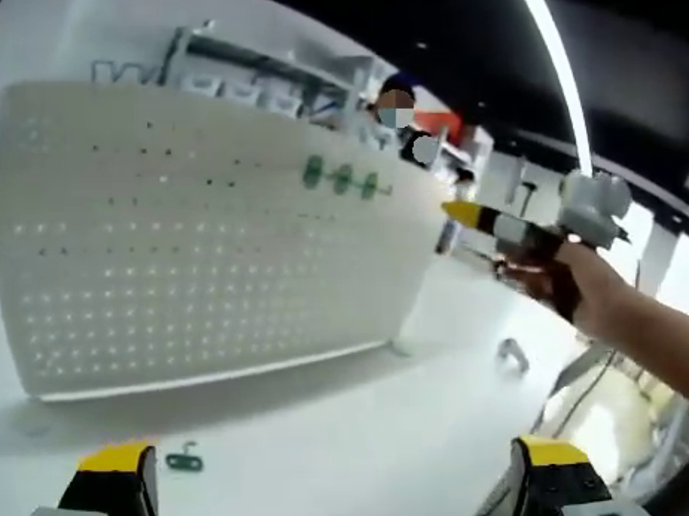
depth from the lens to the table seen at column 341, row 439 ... 38.4 cm.
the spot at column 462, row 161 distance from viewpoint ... 437.5 cm.
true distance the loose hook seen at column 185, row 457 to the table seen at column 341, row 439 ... 21.4 cm.
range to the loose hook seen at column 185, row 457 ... 25.8 cm.
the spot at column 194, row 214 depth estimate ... 31.1 cm.
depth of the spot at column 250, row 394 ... 41.3 cm.
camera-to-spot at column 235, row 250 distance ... 36.3 cm.
